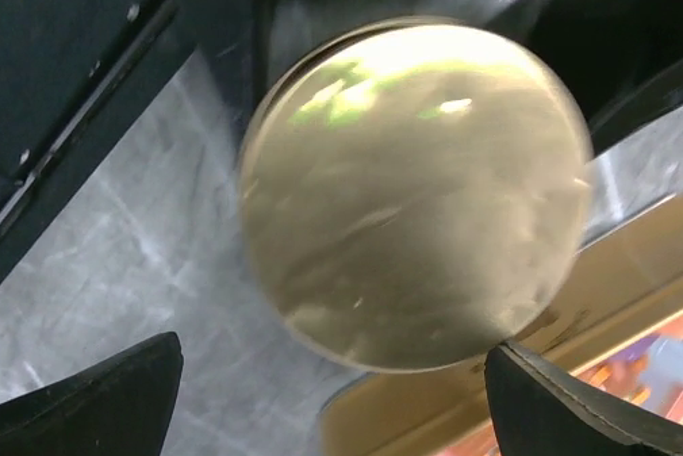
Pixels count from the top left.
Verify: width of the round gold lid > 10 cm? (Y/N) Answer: N
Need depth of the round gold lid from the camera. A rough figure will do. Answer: About 12 cm from the camera.
